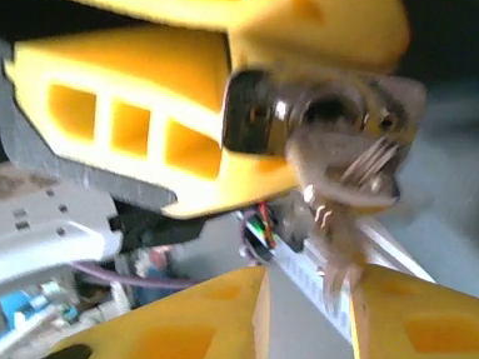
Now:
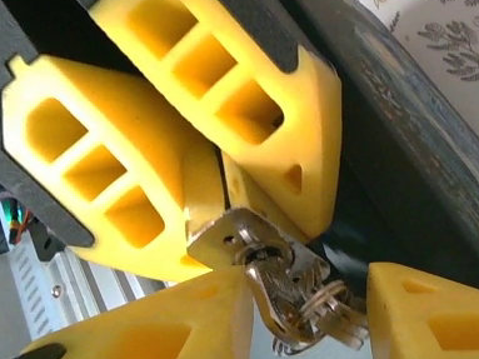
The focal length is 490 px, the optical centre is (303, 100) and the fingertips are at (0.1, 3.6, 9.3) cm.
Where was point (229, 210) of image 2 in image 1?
[229, 87]
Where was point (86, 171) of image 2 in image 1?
[131, 134]
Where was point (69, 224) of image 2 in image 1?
[145, 191]
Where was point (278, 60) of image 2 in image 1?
out of view
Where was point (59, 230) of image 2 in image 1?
[143, 201]
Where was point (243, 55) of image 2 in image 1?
out of view
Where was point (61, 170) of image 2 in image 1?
[106, 145]
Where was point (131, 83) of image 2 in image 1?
[131, 28]
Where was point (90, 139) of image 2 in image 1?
[103, 100]
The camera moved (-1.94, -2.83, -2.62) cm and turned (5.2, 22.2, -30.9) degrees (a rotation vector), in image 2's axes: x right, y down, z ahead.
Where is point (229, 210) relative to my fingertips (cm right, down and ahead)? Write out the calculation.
In image 1: (229, 87)
Lens distortion: small
Corrected for the turn = (229, 87) rotated by (-5.2, -22.2, 30.9) degrees = (30, 35)
Parallax in x = 30 - 229 = -199 px
Pixels from centre = 30 - 303 = -273 px
Depth = (focal length * move right - pixels from centre * move ahead) / parallax = (490 * (-1.94) - (-273) * (-2.62)) / (-199) = (-950.6 - 715.26) / (-199) = -1665.86 / (-199) = 8.4 cm
Right of the camera = (x - centre x) * depth / focal length = (229 - 303) * 8.4 / 490 = -1.3 cm
Down from the camera = (y - centre y) * depth / focal length = (210 - 100) * 8.4 / 490 = 1.9 cm
Offset = (right, down, depth) - fingertips = (-1.3, 1.9, 8.4) - (0.1, 3.6, 9.3) = (-1.4, -1.7, -0.9) cm
If I closed now, would that point be between the fingertips? no
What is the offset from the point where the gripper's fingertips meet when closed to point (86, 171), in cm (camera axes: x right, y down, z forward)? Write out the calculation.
In image 1: (131, 134)
Lens distortion: small
Corrected for the turn = (131, 134) rotated by (-5.2, -22.2, 30.9) degrees = (-125, 14)
Parallax in x = -125 - 86 = -211 px
Pixels from centre = -125 - 303 = -428 px
Depth = (focal length * move right - pixels from centre * move ahead) / parallax = (490 * (-1.94) - (-428) * (-2.62)) / (-211) = (-950.6 - 1121.36) / (-211) = -2071.96 / (-211) = 9.8 cm
Right of the camera = (x - centre x) * depth / focal length = (86 - 303) * 9.8 / 490 = -4.3 cm
Down from the camera = (y - centre y) * depth / focal length = (171 - 100) * 9.8 / 490 = 1.4 cm
Offset = (right, down, depth) - fingertips = (-4.3, 1.4, 9.8) - (0.1, 3.6, 9.3) = (-4.4, -2.2, 0.5) cm
If I closed now, would that point be between the fingertips? maybe
